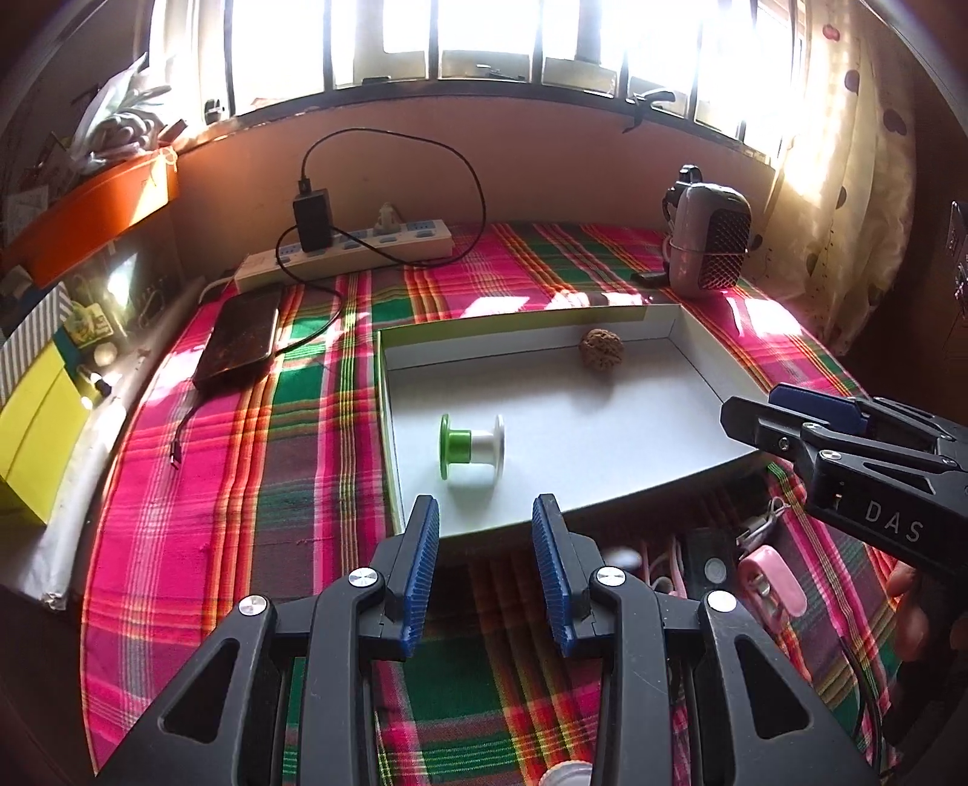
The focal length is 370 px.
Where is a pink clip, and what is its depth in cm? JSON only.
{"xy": [768, 580], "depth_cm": 13.0}
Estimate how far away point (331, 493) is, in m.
0.18
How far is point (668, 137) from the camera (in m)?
0.42
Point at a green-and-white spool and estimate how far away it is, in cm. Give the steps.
Position in the image: (458, 446)
Edge pixels: (439, 446), (504, 446)
Span in the image = 504 - 439 = 65 px
Physical span ~ 3.1 cm
Depth = focal length * physical span / span in the image = 370 * 3.1 / 65 = 17.6 cm
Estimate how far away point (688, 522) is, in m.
0.17
